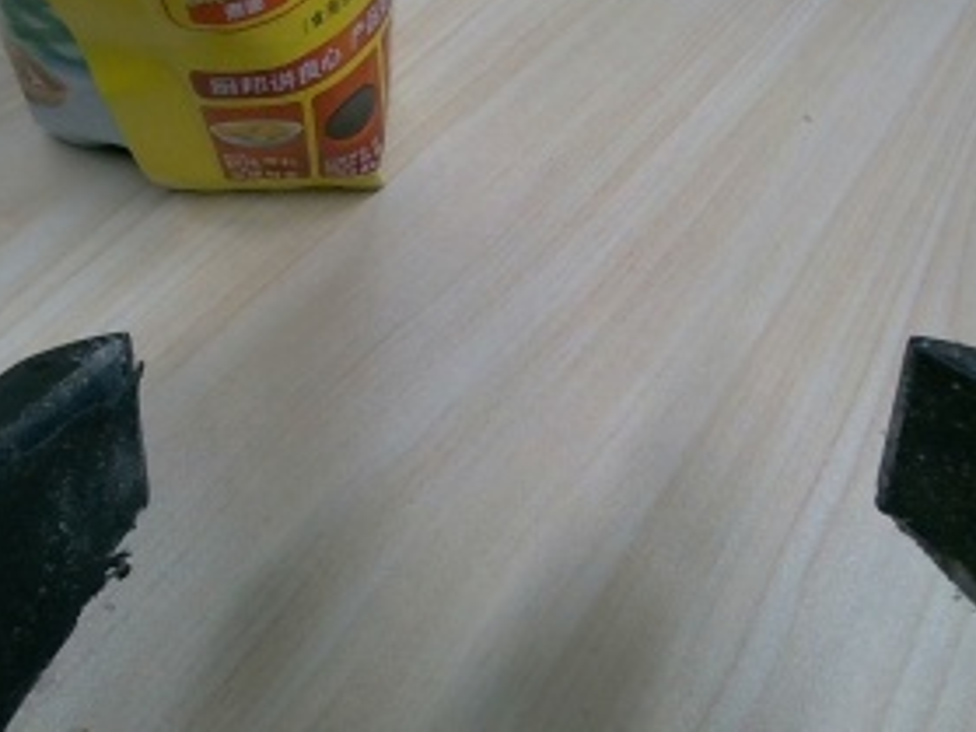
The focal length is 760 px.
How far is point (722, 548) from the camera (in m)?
0.13
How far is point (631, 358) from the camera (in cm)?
15.0
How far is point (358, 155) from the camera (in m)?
0.15
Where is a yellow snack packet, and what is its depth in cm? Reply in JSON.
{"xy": [194, 5], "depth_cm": 10.3}
